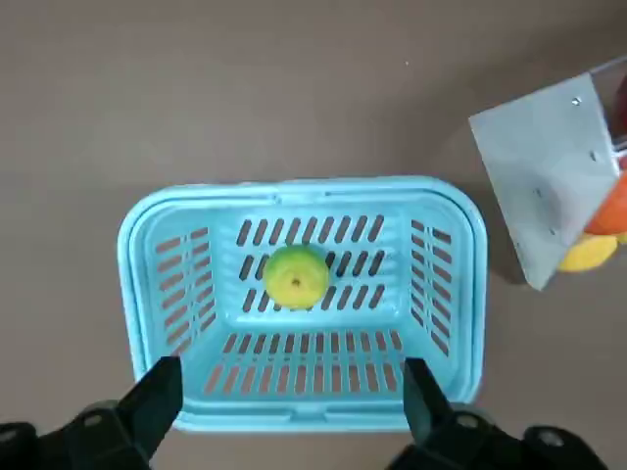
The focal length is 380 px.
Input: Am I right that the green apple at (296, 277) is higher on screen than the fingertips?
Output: Yes.
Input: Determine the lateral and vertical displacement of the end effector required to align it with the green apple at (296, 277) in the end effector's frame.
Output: Left 0.7 inches; down 1.2 inches.
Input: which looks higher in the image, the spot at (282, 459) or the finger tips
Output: The finger tips.
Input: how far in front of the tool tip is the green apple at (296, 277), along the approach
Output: 11.4 inches.
